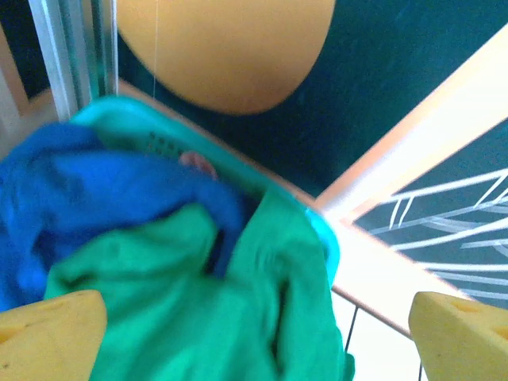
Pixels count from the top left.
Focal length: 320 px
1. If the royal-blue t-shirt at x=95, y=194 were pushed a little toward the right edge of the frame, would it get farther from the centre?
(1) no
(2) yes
(1) no
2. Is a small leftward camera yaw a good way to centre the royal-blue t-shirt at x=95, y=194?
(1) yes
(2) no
(1) yes
